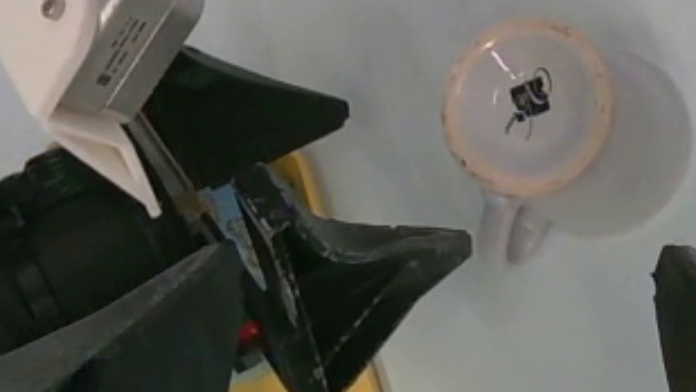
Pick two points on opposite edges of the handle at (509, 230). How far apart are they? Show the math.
True size ≈ 3.2 cm
Edge pixels: (479, 225), (544, 236)
Apparent size = √((544 - 479)² + (236 - 225)²) = 66 px
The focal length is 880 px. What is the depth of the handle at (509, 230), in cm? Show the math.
Distance from the camera = focal length · true size / apparent size = 880 · 3.2 / 66 = 42.7 cm
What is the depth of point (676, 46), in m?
0.391
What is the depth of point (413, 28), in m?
0.448
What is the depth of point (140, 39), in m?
0.214
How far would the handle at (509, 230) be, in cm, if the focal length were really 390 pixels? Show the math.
Distance from the camera = focal length · true size / apparent size = 390 · 3.2 / 66 = 18.9 cm
